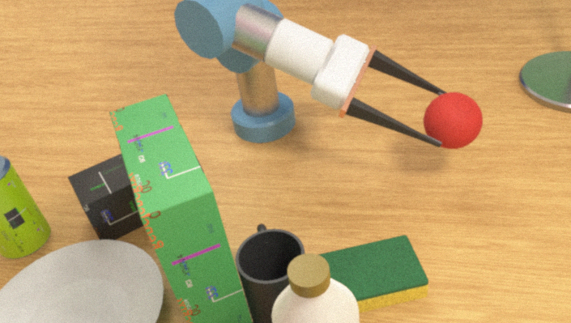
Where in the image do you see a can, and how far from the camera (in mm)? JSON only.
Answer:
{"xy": [1, 206], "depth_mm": 610}

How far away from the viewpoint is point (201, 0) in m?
0.584

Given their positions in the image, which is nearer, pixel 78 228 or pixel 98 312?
pixel 98 312

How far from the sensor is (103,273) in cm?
62.1

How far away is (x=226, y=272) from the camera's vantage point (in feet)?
1.518

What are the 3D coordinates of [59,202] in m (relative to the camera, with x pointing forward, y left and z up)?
(0.738, 0.314, -0.057)

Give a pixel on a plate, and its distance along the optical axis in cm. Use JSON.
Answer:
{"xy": [73, 309], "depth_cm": 58.9}

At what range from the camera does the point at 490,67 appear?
0.859m

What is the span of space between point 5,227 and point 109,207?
122 mm

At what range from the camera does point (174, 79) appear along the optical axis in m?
0.956

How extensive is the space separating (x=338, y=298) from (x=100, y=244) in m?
0.360

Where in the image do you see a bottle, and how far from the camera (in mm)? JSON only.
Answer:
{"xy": [316, 318], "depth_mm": 380}

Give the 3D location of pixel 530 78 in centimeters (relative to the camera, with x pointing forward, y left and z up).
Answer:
(79.9, -37.0, 12.6)

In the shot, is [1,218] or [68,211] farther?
[68,211]

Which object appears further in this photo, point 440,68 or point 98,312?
point 440,68

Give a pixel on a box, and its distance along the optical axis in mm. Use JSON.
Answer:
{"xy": [183, 223], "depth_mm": 411}

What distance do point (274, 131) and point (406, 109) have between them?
8.06 inches

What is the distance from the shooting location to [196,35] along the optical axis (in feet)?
2.019

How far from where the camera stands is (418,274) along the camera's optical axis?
53.7 centimetres

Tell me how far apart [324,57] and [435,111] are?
138 millimetres

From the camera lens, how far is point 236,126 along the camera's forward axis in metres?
0.784
